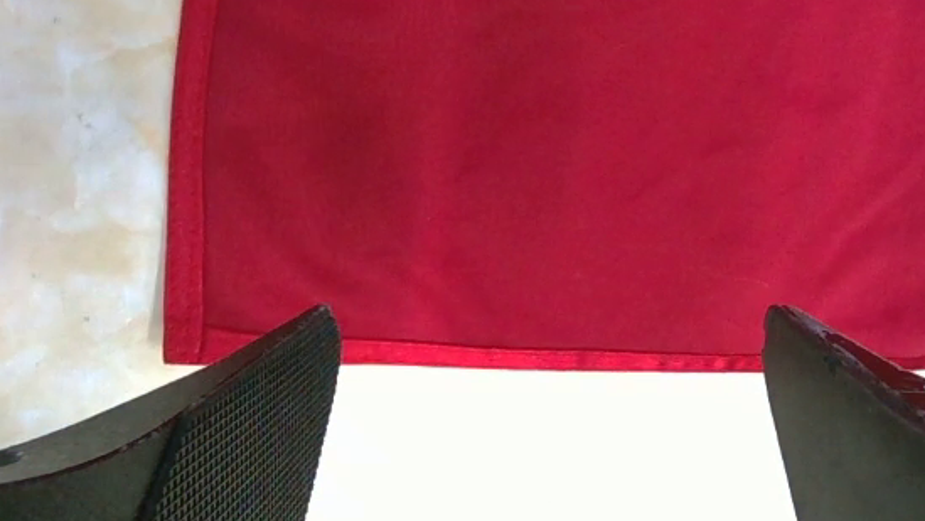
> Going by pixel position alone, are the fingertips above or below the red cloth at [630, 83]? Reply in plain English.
The fingertips appear below the red cloth at [630, 83] in the image.
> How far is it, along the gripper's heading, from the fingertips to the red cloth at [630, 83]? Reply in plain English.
The approach depth from the fingertips to the red cloth at [630, 83] is about 0.115 metres.
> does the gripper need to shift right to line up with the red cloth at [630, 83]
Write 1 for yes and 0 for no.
1
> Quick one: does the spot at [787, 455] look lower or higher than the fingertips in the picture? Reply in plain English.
The spot at [787, 455] is lower in the picture.
